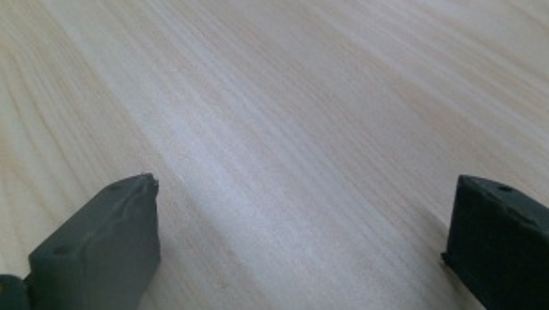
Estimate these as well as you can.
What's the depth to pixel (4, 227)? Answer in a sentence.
It's about 4.2 inches away.
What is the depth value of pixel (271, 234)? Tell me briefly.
Estimated at 4.1 inches.
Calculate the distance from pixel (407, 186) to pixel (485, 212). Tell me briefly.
Somewhere around 1.6 inches.
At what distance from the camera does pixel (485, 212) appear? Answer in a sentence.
It's roughly 2.9 inches from the lens.
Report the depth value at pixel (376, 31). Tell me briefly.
Roughly 5.8 inches from the viewpoint.
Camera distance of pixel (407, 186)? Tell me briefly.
Close to 4.5 inches.
